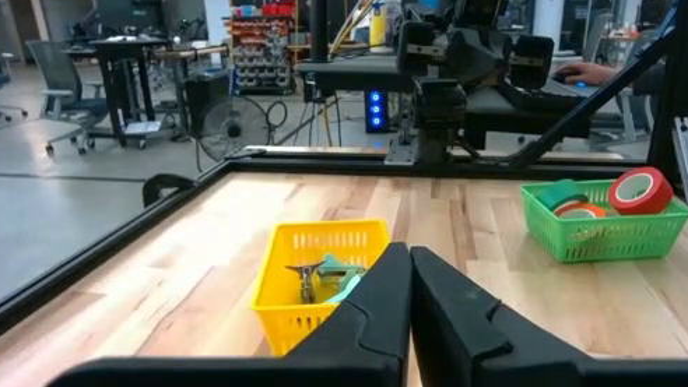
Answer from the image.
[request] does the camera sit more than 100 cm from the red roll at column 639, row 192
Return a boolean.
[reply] False
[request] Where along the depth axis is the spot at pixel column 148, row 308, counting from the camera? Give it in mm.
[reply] 461 mm.
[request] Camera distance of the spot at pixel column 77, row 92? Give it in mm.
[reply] 3636 mm.
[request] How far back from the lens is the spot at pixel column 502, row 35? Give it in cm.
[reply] 54.1 cm.
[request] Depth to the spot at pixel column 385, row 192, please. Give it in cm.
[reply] 72.4 cm.
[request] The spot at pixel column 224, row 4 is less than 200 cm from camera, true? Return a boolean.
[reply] False
